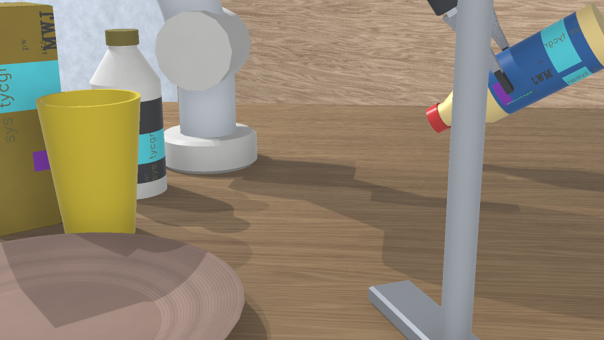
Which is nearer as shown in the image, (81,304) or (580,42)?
(81,304)

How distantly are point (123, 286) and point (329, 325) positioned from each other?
145mm

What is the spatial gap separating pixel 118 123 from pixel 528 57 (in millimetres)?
392

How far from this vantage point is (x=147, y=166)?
0.666 m

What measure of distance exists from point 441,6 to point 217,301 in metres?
0.365

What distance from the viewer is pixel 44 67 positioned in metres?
0.569

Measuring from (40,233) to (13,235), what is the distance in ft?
0.070

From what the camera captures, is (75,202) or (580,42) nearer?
(75,202)

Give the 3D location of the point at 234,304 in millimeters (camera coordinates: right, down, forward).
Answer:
(-39, 79, 418)

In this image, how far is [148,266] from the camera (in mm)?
492

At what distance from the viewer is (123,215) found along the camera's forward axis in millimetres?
561

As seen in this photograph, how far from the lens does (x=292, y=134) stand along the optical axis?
0.920 m

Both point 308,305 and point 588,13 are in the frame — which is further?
point 588,13

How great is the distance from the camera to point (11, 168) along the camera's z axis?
571mm

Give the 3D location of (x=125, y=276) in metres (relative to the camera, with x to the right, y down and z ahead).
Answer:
(-0.120, 0.073, 0.486)

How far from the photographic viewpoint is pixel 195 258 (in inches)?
19.20

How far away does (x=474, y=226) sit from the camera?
36.6 cm
